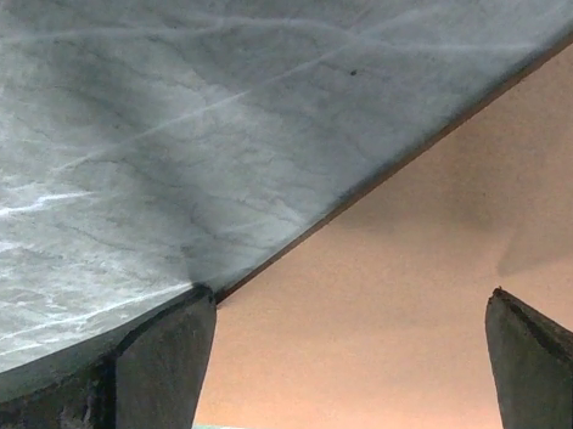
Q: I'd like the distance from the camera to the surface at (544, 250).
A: 14.1 cm
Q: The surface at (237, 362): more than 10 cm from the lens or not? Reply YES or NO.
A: YES
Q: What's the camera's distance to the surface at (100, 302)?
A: 15.4 cm
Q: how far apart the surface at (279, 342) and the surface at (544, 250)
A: 9.2 cm
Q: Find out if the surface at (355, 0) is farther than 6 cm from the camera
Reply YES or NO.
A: YES
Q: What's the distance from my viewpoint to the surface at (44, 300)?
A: 15.3 cm
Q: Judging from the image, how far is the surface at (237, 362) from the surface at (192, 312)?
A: 7.0 cm
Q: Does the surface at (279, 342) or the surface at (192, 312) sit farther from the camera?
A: The surface at (279, 342)
